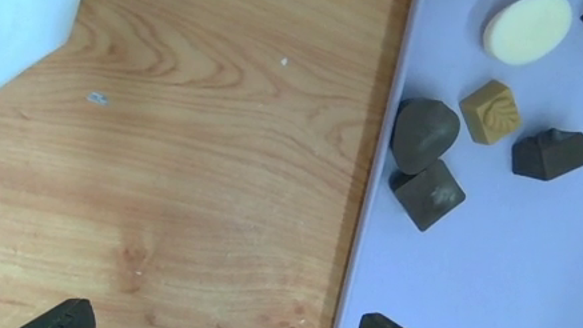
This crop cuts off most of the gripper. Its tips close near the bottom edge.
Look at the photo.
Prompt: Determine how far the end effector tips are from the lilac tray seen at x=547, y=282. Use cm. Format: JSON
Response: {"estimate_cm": 25.5}

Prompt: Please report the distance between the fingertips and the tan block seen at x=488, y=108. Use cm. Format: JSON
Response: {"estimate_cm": 18.5}

